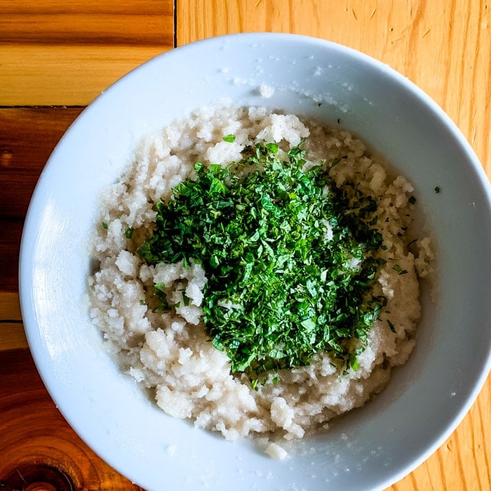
A grasp on the green herb pile requires a jaw opening of about 0.09 meters.
The white bowl at x=408, y=388 is roughly 0.20 meters across.
